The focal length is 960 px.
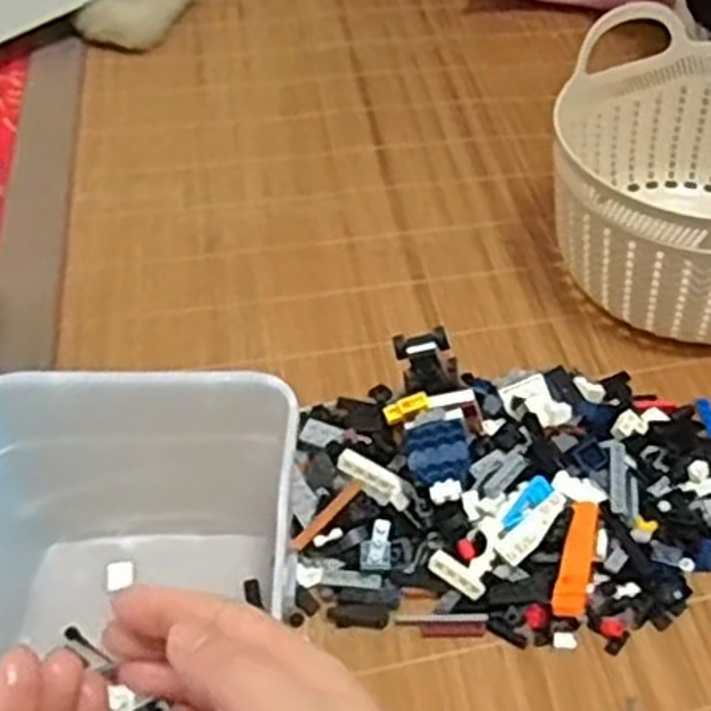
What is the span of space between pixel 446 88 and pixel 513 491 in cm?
49.2

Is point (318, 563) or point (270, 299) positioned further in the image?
point (270, 299)

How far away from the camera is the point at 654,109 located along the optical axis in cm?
72.8

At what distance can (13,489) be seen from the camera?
0.522m

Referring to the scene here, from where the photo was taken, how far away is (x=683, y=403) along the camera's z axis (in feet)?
1.974

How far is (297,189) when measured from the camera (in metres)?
0.796

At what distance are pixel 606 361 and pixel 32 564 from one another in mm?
366

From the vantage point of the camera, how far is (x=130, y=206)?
2.581 ft

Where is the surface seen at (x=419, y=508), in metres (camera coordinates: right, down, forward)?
(0.037, 0.085, 0.530)

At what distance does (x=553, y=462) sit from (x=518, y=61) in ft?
1.733

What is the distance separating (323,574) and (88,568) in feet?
0.416

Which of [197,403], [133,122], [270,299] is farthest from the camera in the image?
[133,122]

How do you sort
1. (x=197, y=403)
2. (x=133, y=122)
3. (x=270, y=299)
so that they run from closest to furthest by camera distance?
1. (x=197, y=403)
2. (x=270, y=299)
3. (x=133, y=122)

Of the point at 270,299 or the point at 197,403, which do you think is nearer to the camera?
the point at 197,403

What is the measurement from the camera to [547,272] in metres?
0.704

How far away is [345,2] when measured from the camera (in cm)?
101.1

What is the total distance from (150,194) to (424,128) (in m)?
0.236

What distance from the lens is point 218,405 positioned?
1.605 feet

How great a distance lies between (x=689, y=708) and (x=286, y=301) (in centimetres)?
38.5

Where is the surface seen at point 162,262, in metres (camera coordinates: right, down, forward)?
(-0.135, -0.067, 0.734)

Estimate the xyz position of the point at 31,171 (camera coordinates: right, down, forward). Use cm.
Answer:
(-24.6, -14.4, 81.2)

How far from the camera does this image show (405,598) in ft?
1.699
